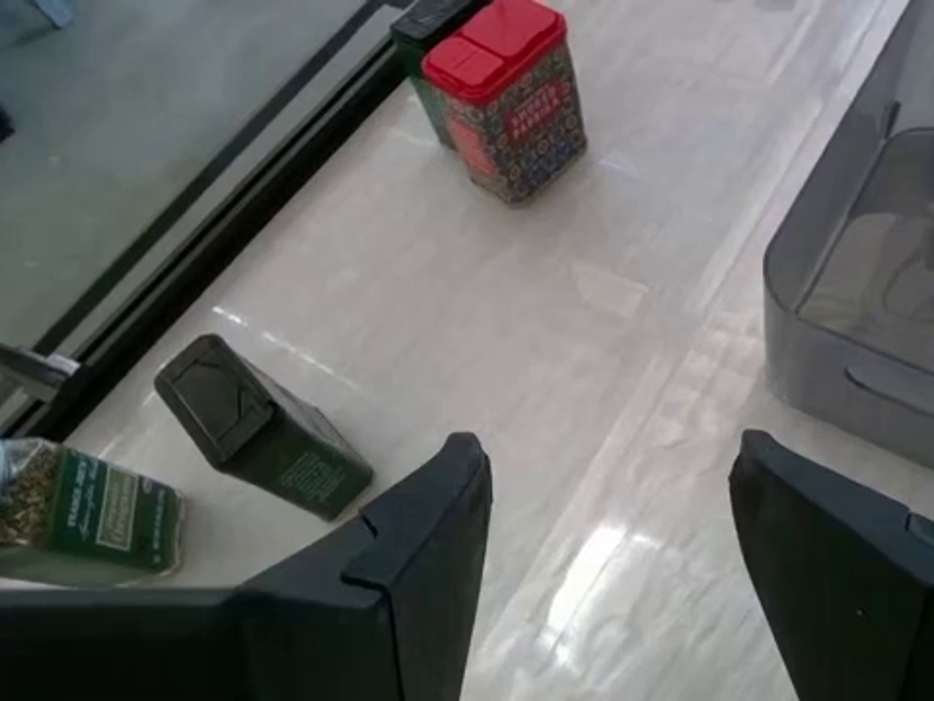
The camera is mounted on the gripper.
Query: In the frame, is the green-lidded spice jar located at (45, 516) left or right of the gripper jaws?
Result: left
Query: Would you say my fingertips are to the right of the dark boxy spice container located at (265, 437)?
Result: yes
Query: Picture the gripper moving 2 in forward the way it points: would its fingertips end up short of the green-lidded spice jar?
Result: yes
